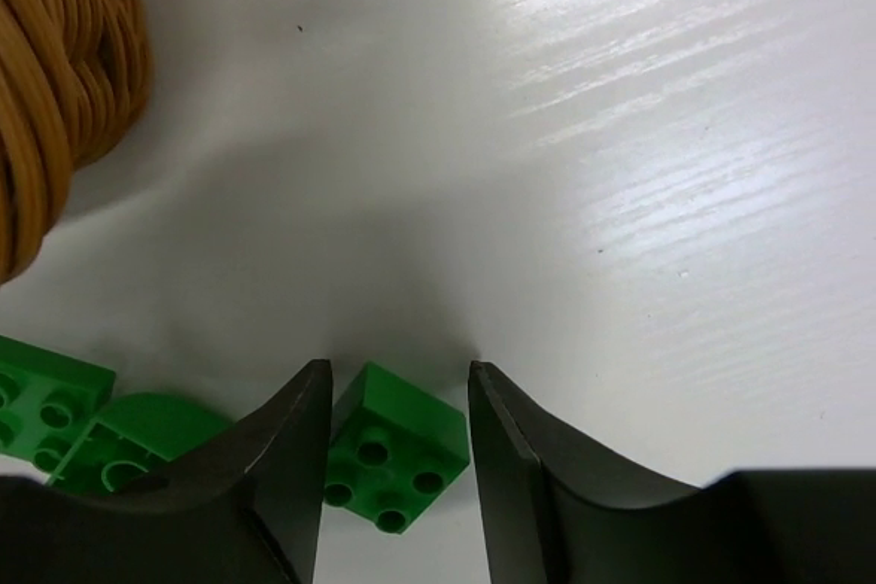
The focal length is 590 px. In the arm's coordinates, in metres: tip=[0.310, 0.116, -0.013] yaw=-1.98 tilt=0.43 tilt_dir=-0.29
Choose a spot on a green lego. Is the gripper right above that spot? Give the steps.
Green lego: at (401, 441)
Where the gripper would land: (399, 373)
Error right in the picture ≈ 0.001 m
Error up in the picture ≈ -0.008 m
Picture right, in the arm's axes = (cos(yaw), sin(yaw)) = (cos(-1.98), sin(-1.98)) = (-0.398, -0.917)
Picture up, in the arm's axes = (-sin(yaw), cos(yaw)) = (0.917, -0.398)
Move = error right · picture right + error up · picture up = 0.001 · (-0.398, -0.917) + (-0.008) · (0.917, -0.398) = (-0.008, 0.002) m
Target = tip + move = (0.310, 0.116) + (-0.008, 0.002) = (0.302, 0.118) m
Distance to move = √((-0.008)² + 0.002²) = 0.008 m
Lined up (within 0.02 m)? 0.008 < 0.02, so yes
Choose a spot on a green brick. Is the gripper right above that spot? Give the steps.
Green brick: at (142, 431)
Where the gripper would land: (399, 373)
Error right in the picture ≈ -0.059 m
Error up in the picture ≈ -0.006 m
Picture right, in the arm's axes = (cos(yaw), sin(yaw)) = (cos(-1.98), sin(-1.98)) = (-0.398, -0.917)
Picture up, in the arm's axes = (-sin(yaw), cos(yaw)) = (0.917, -0.398)
Move = error right · picture right + error up · picture up = -0.059 · (-0.398, -0.917) + (-0.006) · (0.917, -0.398) = (0.018, 0.056) m
Target = tip + move = (0.310, 0.116) + (0.018, 0.056) = (0.328, 0.172) m
Distance to move = √(0.018² + 0.056²) = 0.059 m
Lined up (within 0.02 m)? 0.059 ≥ 0.02, so no
